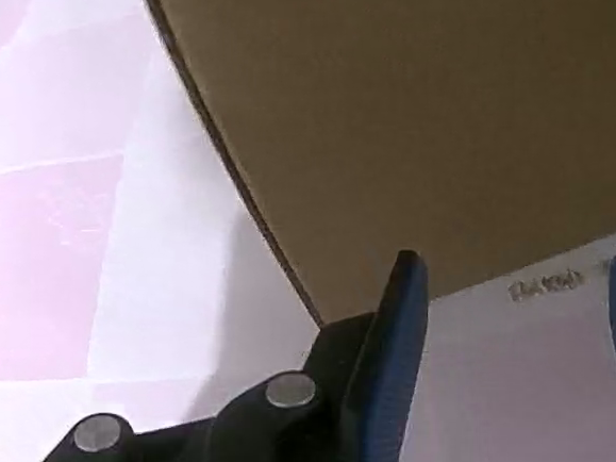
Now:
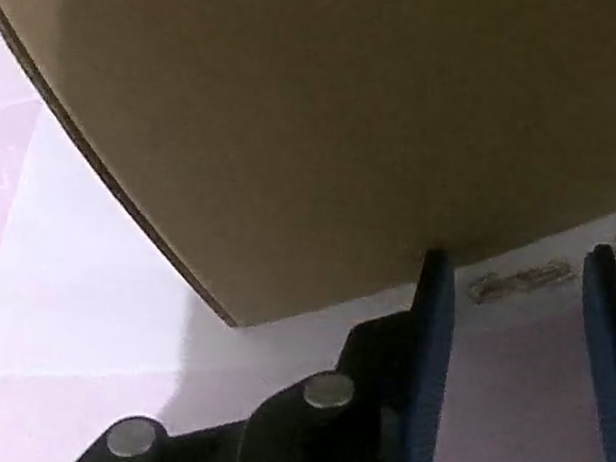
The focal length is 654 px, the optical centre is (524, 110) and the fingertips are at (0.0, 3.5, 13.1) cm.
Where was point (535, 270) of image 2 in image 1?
[555, 277]
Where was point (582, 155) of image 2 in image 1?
[586, 191]
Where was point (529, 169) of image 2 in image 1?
[548, 203]
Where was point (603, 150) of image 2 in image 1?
[601, 187]
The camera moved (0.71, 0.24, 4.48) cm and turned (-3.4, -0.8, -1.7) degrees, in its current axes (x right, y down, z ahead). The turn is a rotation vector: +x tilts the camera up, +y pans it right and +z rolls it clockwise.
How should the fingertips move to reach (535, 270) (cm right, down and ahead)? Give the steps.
In image 1: (555, 277)
Lens distortion: small
Corrected for the turn = (555, 277) rotated by (3.4, 0.8, 1.7) degrees = (559, 237)
Disparity in y = 237 - 270 = -33 px
Pixels from centre = 237 - 110 = 127 px
Depth = (focal length * move down - pixels from centre * move ahead) / disparity = (654 * 0.24 - 127 * 4.48) / (-33) = (156.96 - 568.96) / (-33) = -412 / (-33) = 12.5 cm
Right of the camera = (x - centre x) * depth / focal length = (535 - 524) * 12.5 / 654 = 0.2 cm
Down from the camera = (y - centre y) * depth / focal length = (270 - 110) * 12.5 / 654 = 3.1 cm
Offset = (right, down, depth) - fingertips = (0.2, 3.1, 12.5) - (0.0, 3.5, 13.1) = (0.2, -0.4, -0.6) cm
Would closing now pinch that exact spot? yes
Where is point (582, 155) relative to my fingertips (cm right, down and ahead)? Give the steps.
In image 1: (586, 191)
Lens distortion: too large to triangulate
Depth by eye: about 11.4 cm
Right of the camera = (x - centre x) * depth / focal length = (582 - 524) * 11.4 / 654 = 1.0 cm
Down from the camera = (y - centre y) * depth / focal length = (155 - 110) * 11.4 / 654 = 0.8 cm
Offset = (right, down, depth) - fingertips = (1.0, 0.8, 11.4) - (0.0, 3.5, 13.1) = (1.0, -2.7, -1.7) cm
Would closing now pinch that exact spot? no
